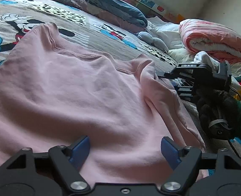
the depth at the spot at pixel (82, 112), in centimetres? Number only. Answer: 17
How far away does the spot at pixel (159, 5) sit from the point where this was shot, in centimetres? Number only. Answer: 157
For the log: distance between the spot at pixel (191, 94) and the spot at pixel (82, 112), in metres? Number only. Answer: 0.26
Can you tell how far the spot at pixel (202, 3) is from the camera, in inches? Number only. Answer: 64
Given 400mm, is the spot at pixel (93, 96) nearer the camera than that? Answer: yes
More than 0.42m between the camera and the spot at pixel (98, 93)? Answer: no
